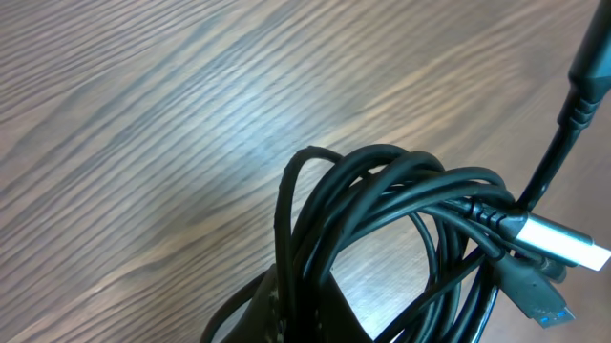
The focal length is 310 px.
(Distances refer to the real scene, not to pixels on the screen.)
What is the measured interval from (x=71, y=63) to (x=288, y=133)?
158 millimetres

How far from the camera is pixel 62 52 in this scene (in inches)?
8.30

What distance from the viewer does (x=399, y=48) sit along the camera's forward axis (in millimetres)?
266

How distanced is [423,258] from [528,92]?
19.0cm

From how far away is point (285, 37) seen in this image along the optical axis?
24.5 centimetres

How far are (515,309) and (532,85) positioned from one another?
212 mm

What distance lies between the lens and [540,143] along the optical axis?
0.295 metres

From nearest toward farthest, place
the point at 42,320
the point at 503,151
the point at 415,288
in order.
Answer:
the point at 42,320 → the point at 415,288 → the point at 503,151

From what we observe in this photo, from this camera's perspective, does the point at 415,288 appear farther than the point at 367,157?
Yes

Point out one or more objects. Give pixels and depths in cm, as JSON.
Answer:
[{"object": "silver-tipped plug", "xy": [563, 242], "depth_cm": 9.4}, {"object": "blue-tipped plug", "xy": [547, 304], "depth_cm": 10.9}]

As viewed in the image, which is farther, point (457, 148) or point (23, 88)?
point (457, 148)

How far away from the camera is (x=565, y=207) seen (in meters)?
0.298

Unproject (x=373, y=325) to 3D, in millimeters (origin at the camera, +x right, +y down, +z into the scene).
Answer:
(55, 125, 252)

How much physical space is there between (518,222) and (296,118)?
17.5 centimetres

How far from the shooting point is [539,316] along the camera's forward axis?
0.368ft

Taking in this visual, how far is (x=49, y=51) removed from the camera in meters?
0.209

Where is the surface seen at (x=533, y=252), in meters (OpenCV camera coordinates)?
(0.073, 0.026, 0.099)

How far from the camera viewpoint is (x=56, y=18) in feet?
0.692
